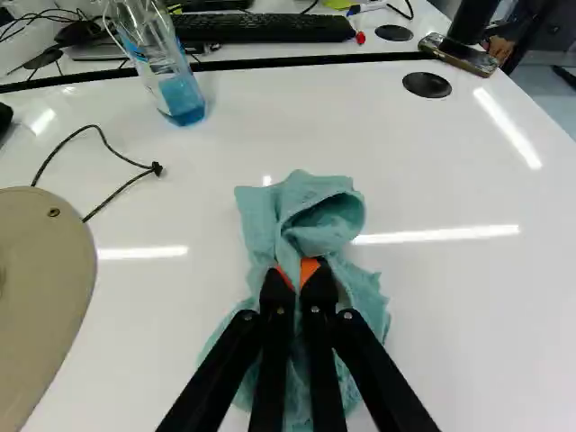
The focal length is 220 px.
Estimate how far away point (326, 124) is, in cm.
34.6
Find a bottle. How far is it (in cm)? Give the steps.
Position in the image: (176, 85)
Endpoints: (135, 68), (182, 47)
Size in pixels = sqrt((182 - 135)^2 + (68 - 47)^2) = 51 px
Physical size ≈ 6.8 cm
Distance from the camera = focal length * physical size / size in pixels = 220 * 6.8 / 51 = 29.3 cm
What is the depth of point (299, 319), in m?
0.13
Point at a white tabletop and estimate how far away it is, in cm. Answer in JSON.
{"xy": [487, 298], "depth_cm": 21.1}
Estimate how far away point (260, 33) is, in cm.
46.6
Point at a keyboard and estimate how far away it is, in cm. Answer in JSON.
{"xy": [270, 29], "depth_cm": 46.4}
